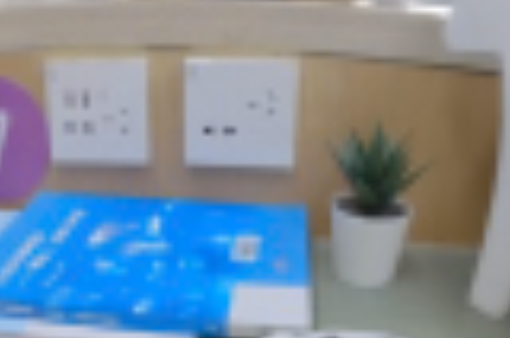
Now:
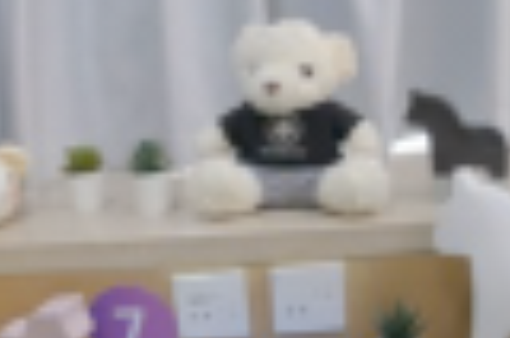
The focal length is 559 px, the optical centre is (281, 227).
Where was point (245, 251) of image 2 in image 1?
[154, 33]
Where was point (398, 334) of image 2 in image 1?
[372, 181]
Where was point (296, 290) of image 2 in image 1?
[221, 97]
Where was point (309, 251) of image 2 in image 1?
[247, 39]
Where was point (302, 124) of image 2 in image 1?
out of view
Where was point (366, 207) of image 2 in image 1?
out of view
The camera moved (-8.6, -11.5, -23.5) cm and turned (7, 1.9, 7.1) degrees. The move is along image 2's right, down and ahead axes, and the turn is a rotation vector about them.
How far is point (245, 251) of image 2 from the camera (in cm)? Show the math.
Same point in image 1: (154, 33)
Lens distortion: too large to triangulate
Depth by eye ~ 64.9 cm
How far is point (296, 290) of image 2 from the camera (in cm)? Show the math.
Same point in image 1: (221, 97)
Lens distortion: small
Without the rotation = (221, 97) rotated by (-7, -1.9, -7.1) degrees = (192, 176)
Disparity in y = 176 - 290 = -114 px
Pixels from centre = 176 - 227 = -51 px
Depth = (focal length * move down - pixels from centre * move ahead) / disparity = (559 * (-11.5) - (-51) * (-23.5)) / (-114) = (-6428.5 - 1198.5) / (-114) = -7627 / (-114) = 66.9 cm
